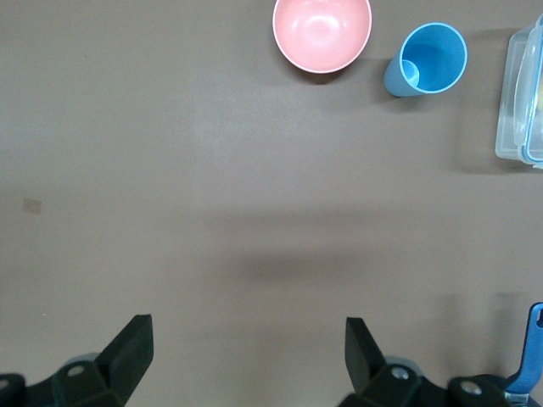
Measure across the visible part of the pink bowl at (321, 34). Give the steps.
Physical span: about 13.1 cm
Edge pixels: (275, 36), (368, 36)
Span in the image = 368 - 275 = 93 px
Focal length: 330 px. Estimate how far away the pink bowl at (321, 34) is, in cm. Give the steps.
Distance = focal length * physical span / span in the image = 330 * 13.1 / 93 = 46.5 cm
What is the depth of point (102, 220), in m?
0.548
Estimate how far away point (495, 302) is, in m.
0.560
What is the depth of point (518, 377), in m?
0.493
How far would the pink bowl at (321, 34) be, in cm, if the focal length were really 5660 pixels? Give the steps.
Distance = focal length * physical span / span in the image = 5660 * 13.1 / 93 = 797.3 cm
